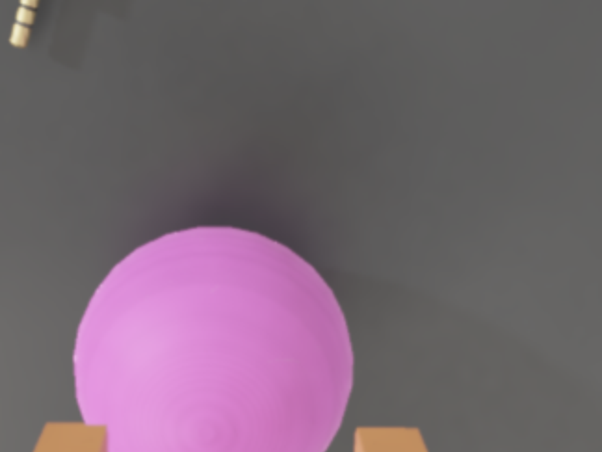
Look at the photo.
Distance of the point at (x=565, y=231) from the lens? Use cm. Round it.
19
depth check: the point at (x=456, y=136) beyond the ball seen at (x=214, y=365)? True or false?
True.
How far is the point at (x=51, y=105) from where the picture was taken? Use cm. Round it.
18
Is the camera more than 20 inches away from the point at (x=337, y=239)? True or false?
False.
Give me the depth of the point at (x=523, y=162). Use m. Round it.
0.19
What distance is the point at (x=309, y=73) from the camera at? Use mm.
181
